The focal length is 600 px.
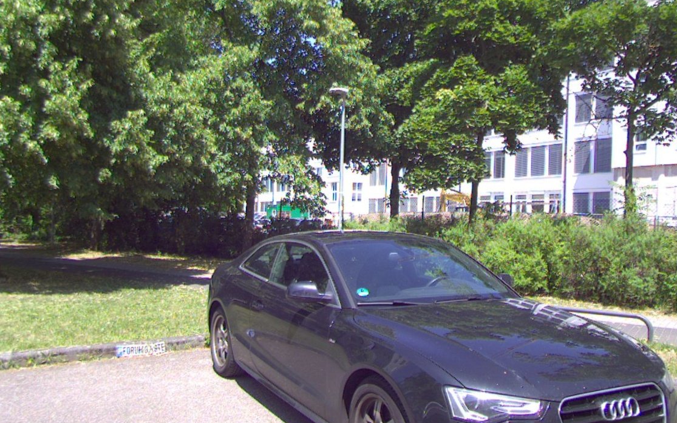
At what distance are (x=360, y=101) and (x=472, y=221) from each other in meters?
4.71

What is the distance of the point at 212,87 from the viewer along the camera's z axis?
15.3m

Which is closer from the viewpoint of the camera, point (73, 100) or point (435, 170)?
point (73, 100)

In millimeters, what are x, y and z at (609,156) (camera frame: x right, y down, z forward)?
(20121, -3885, 45087)

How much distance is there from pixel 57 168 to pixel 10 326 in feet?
14.2

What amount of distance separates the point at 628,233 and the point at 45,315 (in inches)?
407

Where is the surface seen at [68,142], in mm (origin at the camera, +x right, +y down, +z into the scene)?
(-4585, -1114, 10056)

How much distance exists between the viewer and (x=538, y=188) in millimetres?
55199

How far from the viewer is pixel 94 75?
39.4 ft

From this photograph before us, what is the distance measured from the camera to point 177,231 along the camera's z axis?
22.8 meters

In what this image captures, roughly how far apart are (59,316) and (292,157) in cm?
947

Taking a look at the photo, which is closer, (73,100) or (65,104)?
(65,104)

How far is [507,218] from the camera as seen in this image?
13.5 metres

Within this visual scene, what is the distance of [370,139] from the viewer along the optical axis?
54.8 feet

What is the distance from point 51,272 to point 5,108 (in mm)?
5587

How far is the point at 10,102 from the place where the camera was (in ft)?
30.5

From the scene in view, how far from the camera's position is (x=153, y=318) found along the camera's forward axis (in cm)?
763

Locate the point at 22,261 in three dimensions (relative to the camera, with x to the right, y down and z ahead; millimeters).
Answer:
(-8666, 1320, 16129)

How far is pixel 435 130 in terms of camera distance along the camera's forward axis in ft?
47.2

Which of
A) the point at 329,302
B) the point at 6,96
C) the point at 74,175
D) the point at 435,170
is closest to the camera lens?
the point at 329,302

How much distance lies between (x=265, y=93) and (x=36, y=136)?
755 centimetres

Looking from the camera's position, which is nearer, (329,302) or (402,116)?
(329,302)

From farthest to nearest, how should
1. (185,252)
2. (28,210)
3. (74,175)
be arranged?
(28,210) → (185,252) → (74,175)
